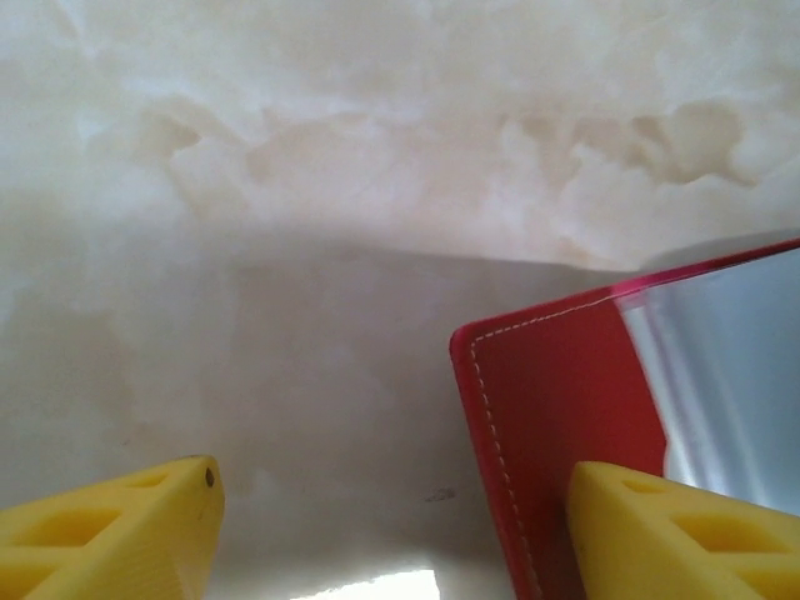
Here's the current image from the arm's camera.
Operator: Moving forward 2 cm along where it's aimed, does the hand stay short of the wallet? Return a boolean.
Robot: True
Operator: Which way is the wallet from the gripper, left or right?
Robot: right
